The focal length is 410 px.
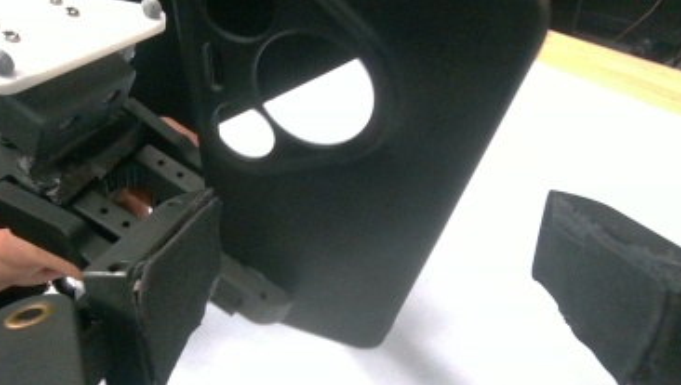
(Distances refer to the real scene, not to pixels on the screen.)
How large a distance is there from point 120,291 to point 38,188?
127mm

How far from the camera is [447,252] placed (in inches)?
11.48

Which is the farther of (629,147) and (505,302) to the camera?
(629,147)

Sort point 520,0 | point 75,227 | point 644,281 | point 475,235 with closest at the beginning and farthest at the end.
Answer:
1. point 644,281
2. point 520,0
3. point 75,227
4. point 475,235

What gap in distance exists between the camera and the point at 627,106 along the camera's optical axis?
360mm

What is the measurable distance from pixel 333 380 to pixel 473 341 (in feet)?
0.287

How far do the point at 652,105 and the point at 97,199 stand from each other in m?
0.461

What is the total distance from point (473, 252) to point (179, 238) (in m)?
0.249

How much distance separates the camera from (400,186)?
0.136 metres

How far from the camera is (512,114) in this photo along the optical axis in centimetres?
38.2

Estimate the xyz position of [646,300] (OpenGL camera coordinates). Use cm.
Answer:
(4.8, -1.7, -6.4)

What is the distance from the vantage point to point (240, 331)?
0.278 metres

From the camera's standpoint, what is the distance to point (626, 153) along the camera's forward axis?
32.3 cm

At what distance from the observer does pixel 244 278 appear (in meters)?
0.168

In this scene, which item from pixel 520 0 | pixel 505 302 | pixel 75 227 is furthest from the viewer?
pixel 505 302

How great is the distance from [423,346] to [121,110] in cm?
21.2

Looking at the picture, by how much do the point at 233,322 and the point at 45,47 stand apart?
0.208 m

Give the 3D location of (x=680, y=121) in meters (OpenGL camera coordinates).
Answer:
(0.281, 0.059, -0.335)

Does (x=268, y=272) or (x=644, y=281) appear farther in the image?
(x=268, y=272)

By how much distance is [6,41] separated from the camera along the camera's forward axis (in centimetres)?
12.9

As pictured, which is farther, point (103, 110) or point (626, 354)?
point (103, 110)

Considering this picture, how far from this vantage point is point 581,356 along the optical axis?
0.227 meters

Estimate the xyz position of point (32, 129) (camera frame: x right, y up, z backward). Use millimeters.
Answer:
(-114, 23, -147)
